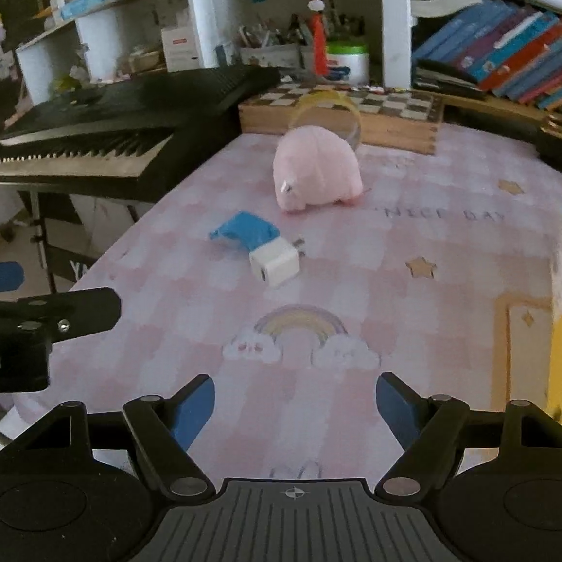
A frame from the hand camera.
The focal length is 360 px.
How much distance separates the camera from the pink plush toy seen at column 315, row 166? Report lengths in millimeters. The depth is 304 millimeters.
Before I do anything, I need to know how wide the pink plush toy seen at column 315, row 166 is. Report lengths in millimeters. I'd say 77 millimeters.
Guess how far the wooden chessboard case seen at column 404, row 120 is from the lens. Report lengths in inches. Roughly 15.8 inches from the viewpoint.
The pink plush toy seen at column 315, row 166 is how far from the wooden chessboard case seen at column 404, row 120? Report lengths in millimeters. I get 185 millimeters.
